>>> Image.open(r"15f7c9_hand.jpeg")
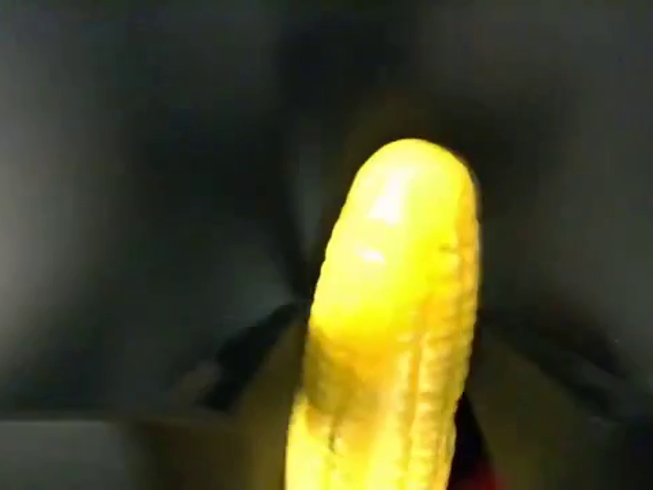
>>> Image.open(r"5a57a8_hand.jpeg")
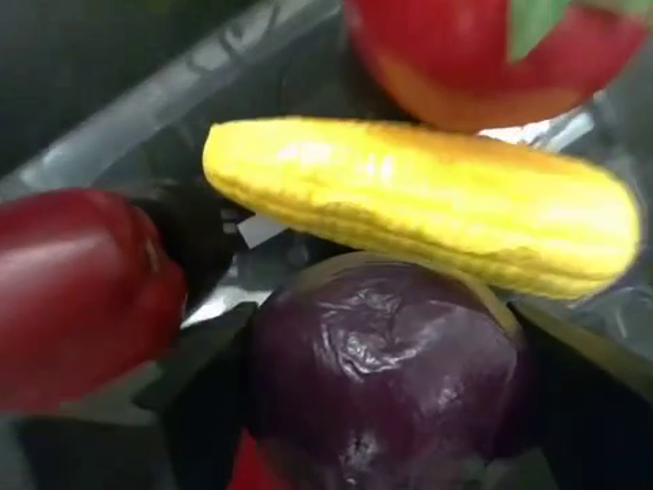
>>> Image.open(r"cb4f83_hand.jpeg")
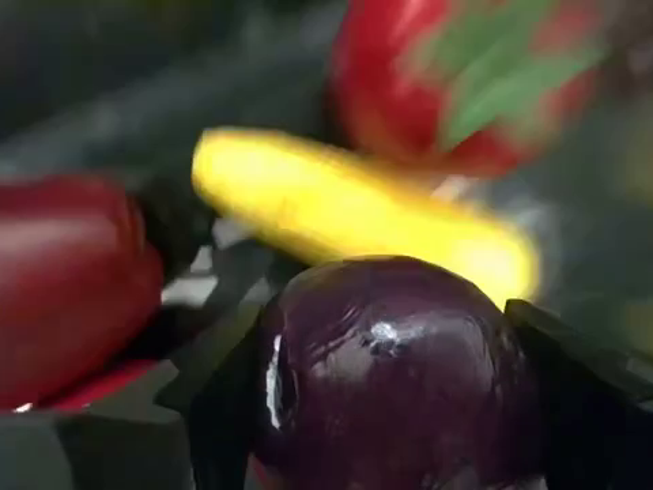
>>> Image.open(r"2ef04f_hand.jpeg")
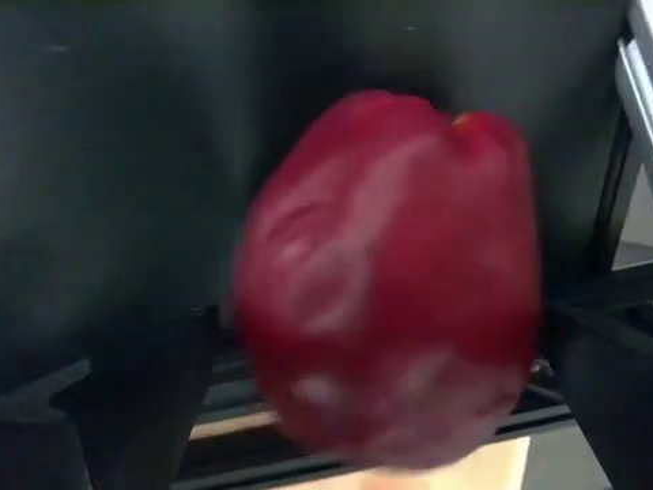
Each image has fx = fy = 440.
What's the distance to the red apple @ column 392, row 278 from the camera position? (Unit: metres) About 0.090 m from the camera.
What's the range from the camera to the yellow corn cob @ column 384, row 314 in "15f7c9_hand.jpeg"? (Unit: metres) The depth is 0.082 m.
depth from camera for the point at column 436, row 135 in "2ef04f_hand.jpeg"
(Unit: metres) Roughly 0.093 m from the viewpoint.
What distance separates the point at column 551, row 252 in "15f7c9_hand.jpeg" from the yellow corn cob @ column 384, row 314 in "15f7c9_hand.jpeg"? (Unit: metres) That's roughly 0.062 m.
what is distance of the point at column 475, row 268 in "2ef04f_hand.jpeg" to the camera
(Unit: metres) It's roughly 0.095 m from the lens.
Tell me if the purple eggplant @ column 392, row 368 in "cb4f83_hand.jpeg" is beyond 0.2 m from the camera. no
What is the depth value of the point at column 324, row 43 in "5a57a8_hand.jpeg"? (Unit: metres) Depth: 0.147 m.
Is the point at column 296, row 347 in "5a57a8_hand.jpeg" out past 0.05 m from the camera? yes
